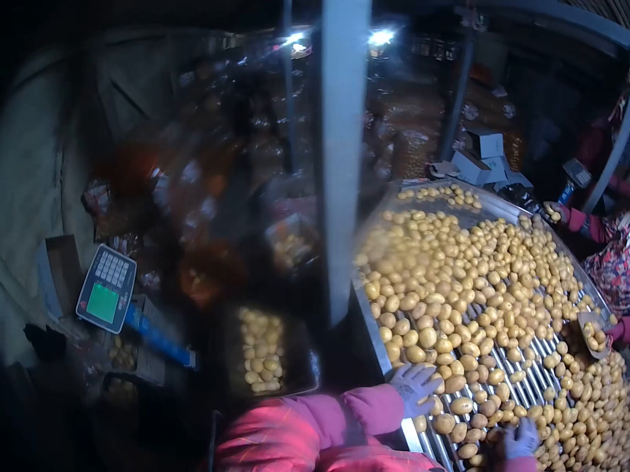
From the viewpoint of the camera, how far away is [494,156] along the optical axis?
6.573ft

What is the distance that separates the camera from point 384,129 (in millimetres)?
2030

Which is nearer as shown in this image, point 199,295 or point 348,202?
point 348,202

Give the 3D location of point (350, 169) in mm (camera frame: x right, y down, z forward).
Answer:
(44, -85, 297)

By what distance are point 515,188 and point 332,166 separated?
1.497 metres

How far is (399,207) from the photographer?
0.970 meters

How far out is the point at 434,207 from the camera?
3.108ft

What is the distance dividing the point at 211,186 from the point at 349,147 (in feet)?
6.613

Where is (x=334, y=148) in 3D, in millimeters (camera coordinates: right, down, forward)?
(21, -104, 274)

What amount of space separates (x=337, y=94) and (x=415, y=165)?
6.438 feet

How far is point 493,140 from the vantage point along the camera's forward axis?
1879 mm

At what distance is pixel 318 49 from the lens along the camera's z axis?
2810 millimetres

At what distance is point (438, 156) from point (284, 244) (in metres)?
2.129

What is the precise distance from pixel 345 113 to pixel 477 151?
303.7 centimetres

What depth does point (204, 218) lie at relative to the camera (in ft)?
5.925

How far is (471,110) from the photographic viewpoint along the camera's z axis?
2139 mm

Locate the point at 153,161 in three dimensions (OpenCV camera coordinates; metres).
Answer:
(-1.097, -0.486, 1.305)

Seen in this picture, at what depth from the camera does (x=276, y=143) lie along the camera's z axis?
6.936 feet

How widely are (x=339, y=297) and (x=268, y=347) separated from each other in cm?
43.5
